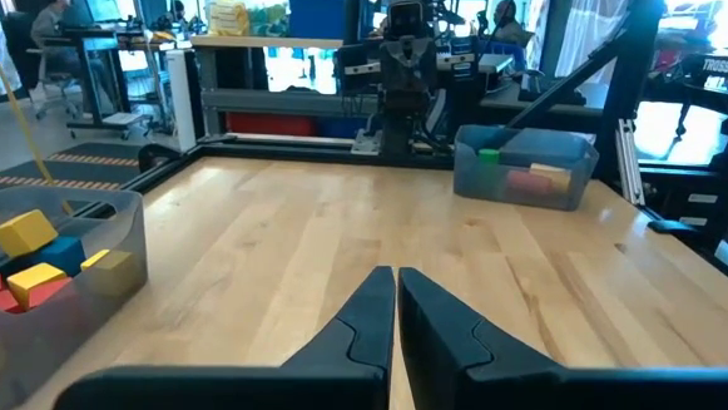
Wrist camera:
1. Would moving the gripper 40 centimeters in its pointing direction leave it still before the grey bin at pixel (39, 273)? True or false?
false
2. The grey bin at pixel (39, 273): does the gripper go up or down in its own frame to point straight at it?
For pointing at the grey bin at pixel (39, 273), the required vertical shift in the end effector's frame is down.
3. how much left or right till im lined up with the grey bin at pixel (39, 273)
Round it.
Seen from the wrist camera, the grey bin at pixel (39, 273) is offset from the fingertips by 28 centimeters to the left.
